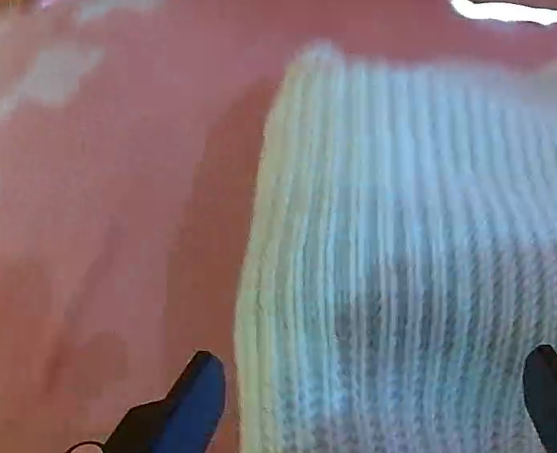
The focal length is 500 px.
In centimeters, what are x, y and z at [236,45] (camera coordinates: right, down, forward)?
(-3.6, -13.7, 36.1)

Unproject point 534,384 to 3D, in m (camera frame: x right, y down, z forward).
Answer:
(0.056, 0.036, 0.095)

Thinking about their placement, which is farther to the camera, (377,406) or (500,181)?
(500,181)

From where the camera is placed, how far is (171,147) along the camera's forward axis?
285 mm

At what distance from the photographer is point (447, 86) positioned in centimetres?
21.1

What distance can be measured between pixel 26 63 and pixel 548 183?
40.3cm

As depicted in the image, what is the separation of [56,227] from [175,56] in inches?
6.78

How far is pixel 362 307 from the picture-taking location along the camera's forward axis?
0.148 m

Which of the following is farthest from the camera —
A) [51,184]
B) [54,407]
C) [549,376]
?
[51,184]

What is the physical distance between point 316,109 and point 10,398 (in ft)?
0.618

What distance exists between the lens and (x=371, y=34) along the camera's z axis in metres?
0.365

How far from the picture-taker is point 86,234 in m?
0.244

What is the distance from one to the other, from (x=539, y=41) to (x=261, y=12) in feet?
0.796

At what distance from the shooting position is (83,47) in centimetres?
37.9

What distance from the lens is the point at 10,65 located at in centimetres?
37.0

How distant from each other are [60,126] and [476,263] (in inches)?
10.97

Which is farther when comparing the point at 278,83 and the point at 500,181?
the point at 278,83

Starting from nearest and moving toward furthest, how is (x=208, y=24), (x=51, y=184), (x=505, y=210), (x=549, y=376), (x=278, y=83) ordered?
(x=549, y=376) < (x=505, y=210) < (x=51, y=184) < (x=278, y=83) < (x=208, y=24)

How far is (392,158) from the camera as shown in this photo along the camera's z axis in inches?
7.24

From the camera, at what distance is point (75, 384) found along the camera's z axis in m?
0.192

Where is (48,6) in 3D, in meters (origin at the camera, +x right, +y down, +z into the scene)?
(-0.249, -0.221, 0.437)

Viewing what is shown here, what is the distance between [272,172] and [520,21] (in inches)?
13.37
